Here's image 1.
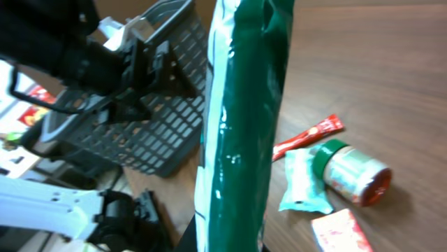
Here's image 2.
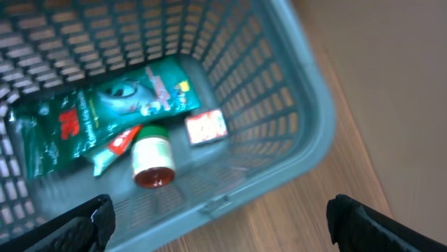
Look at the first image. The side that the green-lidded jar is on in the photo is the right.
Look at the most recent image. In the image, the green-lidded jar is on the left.
